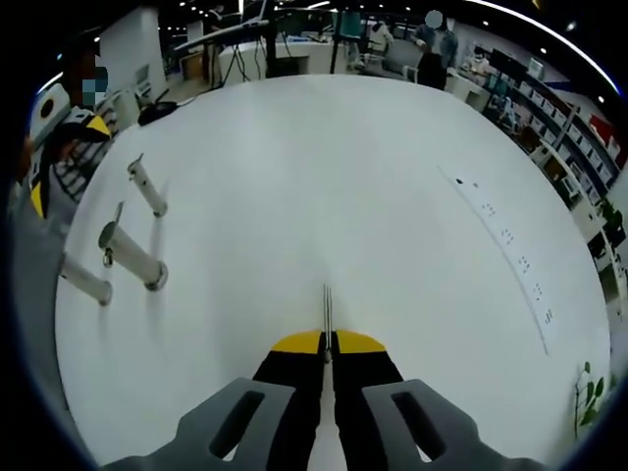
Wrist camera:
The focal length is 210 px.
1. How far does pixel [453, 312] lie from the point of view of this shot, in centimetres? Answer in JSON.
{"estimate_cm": 13.4}
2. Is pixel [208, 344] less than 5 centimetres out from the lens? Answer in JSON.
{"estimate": false}
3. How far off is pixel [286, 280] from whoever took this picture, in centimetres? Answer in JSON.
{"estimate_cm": 14.0}
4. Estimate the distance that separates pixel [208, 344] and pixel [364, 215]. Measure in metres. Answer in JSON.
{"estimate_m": 0.158}
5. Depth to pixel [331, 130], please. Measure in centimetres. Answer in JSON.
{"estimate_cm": 25.4}
